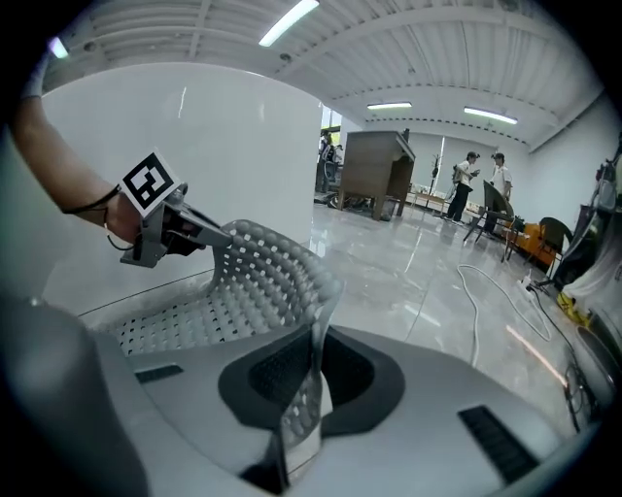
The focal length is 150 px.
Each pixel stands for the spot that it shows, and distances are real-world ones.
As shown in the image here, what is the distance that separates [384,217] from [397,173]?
727 millimetres

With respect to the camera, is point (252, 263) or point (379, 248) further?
point (379, 248)

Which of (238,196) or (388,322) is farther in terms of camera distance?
(238,196)

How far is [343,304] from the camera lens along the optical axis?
0.333 meters

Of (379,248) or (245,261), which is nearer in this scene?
(245,261)

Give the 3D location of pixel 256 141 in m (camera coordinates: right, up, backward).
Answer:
(-0.157, 0.309, -0.340)

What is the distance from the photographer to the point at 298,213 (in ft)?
1.820

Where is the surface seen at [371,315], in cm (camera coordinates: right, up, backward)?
(13.6, -14.8, -30.3)

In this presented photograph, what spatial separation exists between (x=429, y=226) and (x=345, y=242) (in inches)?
51.19

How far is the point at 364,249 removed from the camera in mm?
619

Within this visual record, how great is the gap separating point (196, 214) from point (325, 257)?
0.411 meters

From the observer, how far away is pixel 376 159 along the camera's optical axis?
39.61 inches

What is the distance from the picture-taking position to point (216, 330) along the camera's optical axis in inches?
7.93

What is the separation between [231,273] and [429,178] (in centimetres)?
540.8

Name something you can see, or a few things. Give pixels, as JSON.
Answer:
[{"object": "mat", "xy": [243, 282]}]

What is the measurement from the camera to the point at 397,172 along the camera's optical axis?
56.32 inches

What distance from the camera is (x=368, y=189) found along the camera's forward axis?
1.139 m

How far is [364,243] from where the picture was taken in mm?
695
